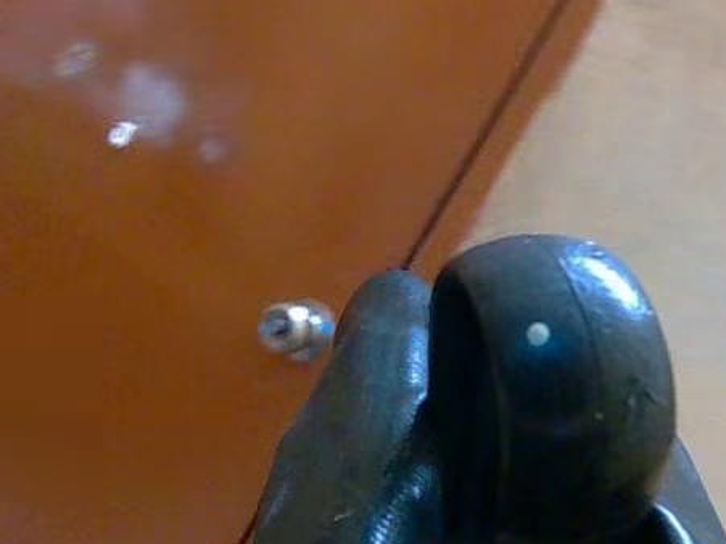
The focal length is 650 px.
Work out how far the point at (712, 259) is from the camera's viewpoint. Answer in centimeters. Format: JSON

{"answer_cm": 52.3}

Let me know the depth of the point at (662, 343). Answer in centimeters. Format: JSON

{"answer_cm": 6.4}

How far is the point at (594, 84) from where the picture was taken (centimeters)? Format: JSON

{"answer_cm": 58.4}

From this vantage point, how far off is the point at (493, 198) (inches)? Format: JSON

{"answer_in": 24.0}

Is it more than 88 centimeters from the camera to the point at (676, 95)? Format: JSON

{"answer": false}

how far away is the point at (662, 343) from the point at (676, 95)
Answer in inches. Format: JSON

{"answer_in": 22.5}

